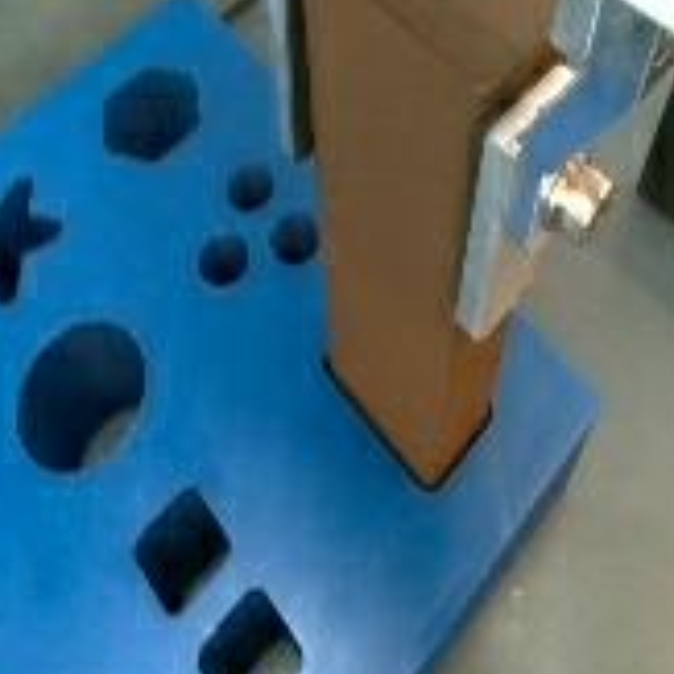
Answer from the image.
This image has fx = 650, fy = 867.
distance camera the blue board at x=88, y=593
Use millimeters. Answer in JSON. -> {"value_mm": 189}
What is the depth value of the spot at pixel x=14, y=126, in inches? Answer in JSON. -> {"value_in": 11}
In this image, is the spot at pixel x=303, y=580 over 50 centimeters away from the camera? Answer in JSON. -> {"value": false}
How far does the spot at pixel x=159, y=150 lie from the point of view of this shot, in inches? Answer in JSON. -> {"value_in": 12}
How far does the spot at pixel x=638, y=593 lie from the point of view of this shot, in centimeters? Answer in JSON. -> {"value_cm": 22}
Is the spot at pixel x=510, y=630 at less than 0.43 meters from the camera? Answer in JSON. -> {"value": true}
